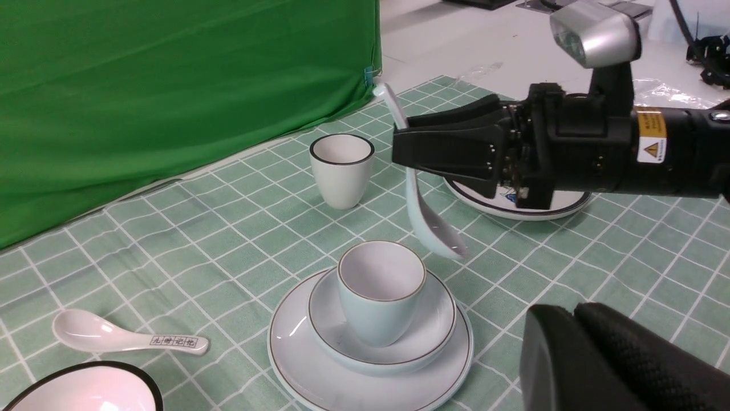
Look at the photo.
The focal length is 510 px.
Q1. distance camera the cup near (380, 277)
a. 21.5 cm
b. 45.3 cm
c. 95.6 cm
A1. b. 45.3 cm

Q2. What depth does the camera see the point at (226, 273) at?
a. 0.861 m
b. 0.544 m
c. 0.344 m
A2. b. 0.544 m

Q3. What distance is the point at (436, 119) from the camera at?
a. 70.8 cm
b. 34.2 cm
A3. b. 34.2 cm

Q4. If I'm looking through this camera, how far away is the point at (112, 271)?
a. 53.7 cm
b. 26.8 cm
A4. a. 53.7 cm

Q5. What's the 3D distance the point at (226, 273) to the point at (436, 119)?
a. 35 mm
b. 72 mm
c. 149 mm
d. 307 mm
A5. d. 307 mm

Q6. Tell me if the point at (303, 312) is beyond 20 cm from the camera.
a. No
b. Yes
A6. b. Yes

